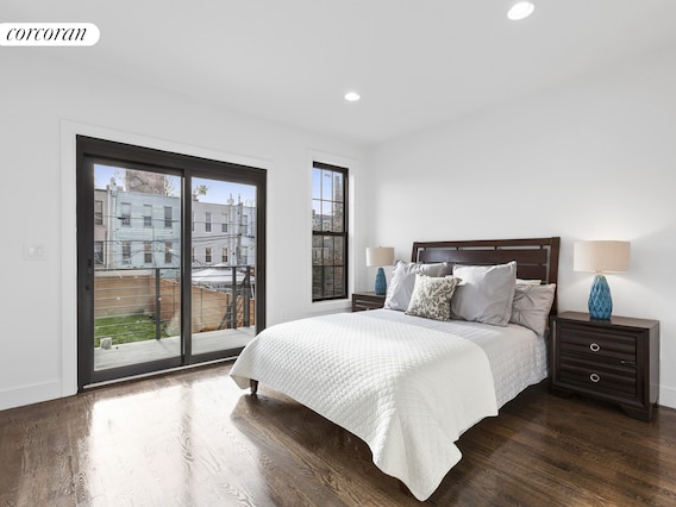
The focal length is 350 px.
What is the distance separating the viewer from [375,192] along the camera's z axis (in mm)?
4850

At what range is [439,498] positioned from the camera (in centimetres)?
160

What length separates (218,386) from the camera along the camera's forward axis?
3036 millimetres

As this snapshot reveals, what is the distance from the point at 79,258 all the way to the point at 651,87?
469 cm

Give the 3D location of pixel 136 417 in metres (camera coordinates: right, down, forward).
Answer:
(-1.38, 1.12, 2.47)

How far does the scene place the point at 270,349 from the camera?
2.55 meters

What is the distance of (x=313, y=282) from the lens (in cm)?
452

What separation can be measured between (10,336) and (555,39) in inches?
175

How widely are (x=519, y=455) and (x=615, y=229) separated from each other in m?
1.99

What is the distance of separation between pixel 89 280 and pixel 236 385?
4.89 feet

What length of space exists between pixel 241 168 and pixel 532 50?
2.85 m

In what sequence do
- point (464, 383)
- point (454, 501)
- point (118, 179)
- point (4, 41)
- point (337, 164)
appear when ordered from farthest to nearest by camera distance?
1. point (337, 164)
2. point (118, 179)
3. point (4, 41)
4. point (464, 383)
5. point (454, 501)

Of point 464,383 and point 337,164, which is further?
point 337,164

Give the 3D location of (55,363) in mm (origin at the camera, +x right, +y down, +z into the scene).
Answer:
(-2189, 854, 2823)

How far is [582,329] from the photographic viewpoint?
8.53ft

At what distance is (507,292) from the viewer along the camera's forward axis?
9.23ft

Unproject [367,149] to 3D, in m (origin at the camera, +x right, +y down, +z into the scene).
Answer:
(0.42, -1.46, 4.94)

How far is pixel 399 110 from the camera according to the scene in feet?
12.1

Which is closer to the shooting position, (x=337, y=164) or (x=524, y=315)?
(x=524, y=315)

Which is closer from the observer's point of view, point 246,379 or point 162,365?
point 246,379

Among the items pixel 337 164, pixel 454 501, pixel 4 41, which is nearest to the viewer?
pixel 454 501

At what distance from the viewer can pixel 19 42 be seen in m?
2.52

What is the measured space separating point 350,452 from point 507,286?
178cm
